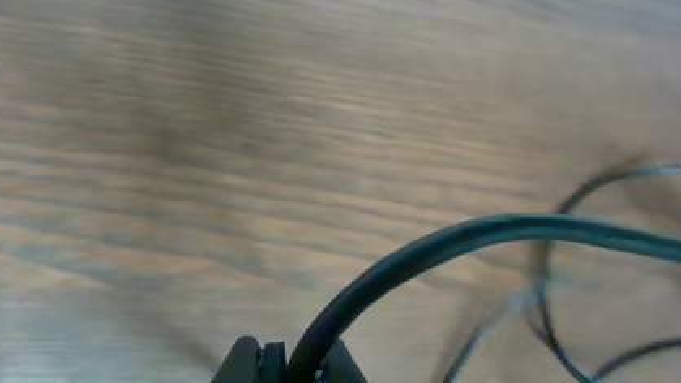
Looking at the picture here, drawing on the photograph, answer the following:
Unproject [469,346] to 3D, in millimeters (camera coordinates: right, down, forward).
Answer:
(73, 89, 313)

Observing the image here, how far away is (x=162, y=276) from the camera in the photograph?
10.29 inches

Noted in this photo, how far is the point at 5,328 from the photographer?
0.23 meters

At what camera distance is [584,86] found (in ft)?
1.28

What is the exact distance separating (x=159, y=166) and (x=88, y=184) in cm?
3.7

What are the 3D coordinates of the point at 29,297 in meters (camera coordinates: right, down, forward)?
(-0.148, 0.051, 0.238)

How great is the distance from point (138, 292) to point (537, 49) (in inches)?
12.18

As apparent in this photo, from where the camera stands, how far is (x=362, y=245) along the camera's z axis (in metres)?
0.30

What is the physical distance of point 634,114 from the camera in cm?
40.0

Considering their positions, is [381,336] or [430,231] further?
[430,231]

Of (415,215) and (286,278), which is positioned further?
(415,215)

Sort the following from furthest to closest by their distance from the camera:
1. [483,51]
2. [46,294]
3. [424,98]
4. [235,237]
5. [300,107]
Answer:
[483,51]
[424,98]
[300,107]
[235,237]
[46,294]

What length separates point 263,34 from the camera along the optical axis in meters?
0.31

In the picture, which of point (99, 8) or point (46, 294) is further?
point (99, 8)

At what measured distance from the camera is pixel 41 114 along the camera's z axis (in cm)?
25.7

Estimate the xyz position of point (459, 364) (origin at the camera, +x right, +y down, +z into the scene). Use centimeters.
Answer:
(6.7, 9.8, 30.8)

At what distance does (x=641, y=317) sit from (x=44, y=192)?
1.205 ft

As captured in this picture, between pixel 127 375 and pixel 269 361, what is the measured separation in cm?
19.6

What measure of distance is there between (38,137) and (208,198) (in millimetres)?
92

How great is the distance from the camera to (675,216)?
1.279 feet

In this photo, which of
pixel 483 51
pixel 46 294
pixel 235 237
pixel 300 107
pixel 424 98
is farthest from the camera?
pixel 483 51

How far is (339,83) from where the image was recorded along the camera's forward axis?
322mm

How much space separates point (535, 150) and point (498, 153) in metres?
0.03
